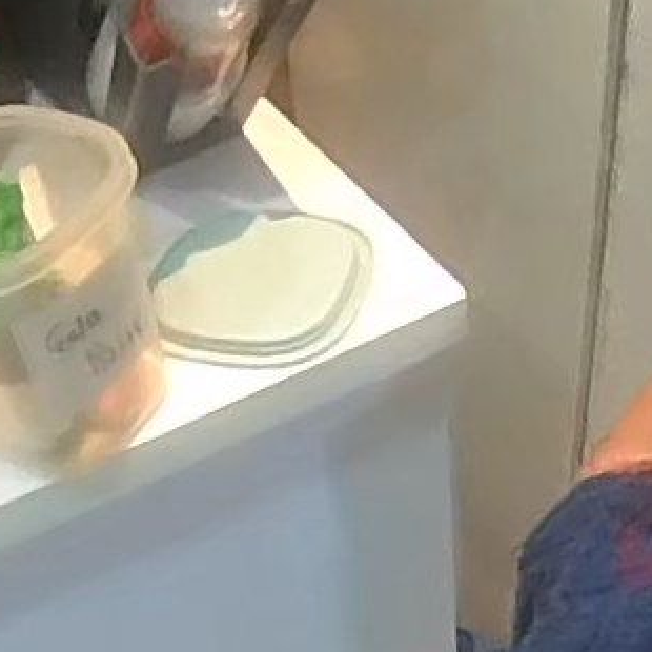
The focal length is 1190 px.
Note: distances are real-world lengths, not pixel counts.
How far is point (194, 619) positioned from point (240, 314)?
10.66 inches

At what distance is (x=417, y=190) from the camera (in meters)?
1.026

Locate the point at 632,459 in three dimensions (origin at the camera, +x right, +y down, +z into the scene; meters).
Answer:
(0.097, 0.044, 0.393)

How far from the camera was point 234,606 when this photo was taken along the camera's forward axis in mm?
885

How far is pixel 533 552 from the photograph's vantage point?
1.281 feet

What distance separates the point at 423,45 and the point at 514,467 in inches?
15.75

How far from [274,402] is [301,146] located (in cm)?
25.7

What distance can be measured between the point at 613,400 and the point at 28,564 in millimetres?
450

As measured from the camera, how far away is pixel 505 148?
1.026 metres

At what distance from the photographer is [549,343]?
107.0 centimetres

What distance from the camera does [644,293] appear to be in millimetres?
866

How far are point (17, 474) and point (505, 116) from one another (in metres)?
0.542

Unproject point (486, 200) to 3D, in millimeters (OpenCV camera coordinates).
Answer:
(131, -102, 1038)

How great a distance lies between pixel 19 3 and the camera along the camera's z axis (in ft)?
3.089

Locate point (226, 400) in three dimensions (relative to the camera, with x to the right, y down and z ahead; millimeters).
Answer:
(-58, 44, 689)

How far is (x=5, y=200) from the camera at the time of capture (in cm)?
61.1

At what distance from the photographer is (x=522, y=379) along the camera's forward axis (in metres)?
1.083
